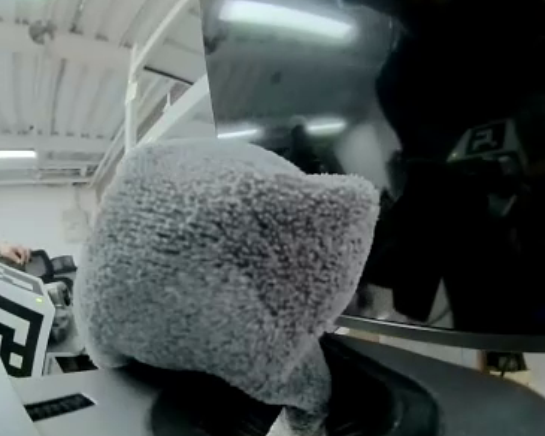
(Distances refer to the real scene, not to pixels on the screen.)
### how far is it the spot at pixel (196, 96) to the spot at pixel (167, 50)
Looks like 56.8 centimeters.

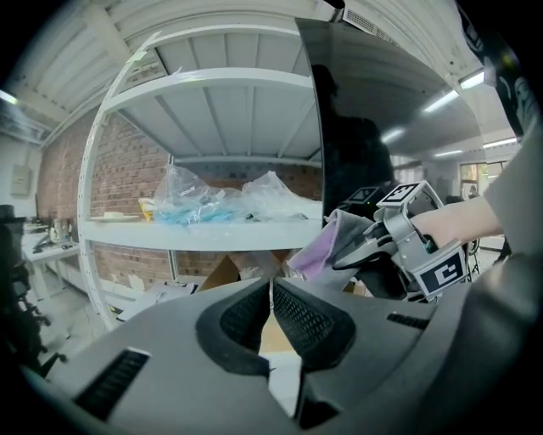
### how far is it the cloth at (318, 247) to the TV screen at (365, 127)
Looks like 24.9 centimeters.

